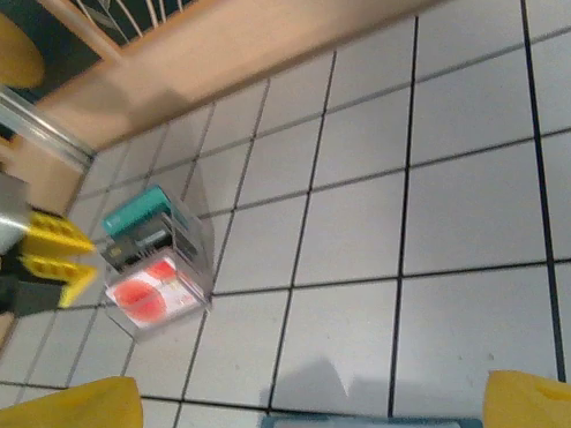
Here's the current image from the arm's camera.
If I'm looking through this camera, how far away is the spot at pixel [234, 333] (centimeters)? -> It's 40.2 cm away.
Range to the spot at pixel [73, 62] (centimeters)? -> About 70.1 cm from the camera.
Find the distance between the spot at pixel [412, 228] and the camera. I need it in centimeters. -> Maybe 34.7 cm.
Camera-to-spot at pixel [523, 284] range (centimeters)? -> About 27.6 cm from the camera.
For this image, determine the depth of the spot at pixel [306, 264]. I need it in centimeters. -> Roughly 39.3 cm.
